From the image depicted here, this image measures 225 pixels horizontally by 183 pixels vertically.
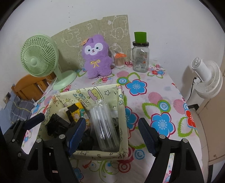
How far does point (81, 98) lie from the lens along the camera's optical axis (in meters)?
0.22

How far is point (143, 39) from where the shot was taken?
10.86 inches

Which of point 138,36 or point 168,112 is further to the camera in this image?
point 138,36

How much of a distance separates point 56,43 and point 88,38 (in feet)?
0.70

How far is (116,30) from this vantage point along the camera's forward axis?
353mm

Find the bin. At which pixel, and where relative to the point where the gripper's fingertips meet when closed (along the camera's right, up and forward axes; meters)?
[122,107], offset (0.018, 0.018, 0.023)

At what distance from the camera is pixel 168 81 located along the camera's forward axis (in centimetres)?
31.2

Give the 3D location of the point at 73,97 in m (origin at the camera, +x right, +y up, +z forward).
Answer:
(-0.104, -0.004, 0.219)

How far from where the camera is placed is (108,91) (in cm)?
20.5

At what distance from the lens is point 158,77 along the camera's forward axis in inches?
13.41

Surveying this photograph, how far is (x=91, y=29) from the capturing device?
0.35 meters

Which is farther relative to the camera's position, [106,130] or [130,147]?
[130,147]

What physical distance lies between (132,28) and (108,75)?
28.9 cm

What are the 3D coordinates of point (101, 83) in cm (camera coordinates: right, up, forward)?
(-4.7, 5.7, 37.2)

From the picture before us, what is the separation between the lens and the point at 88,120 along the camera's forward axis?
8.57 inches

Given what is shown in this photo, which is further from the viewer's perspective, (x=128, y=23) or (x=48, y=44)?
(x=128, y=23)

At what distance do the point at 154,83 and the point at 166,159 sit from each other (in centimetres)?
31.8

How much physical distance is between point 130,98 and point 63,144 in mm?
251
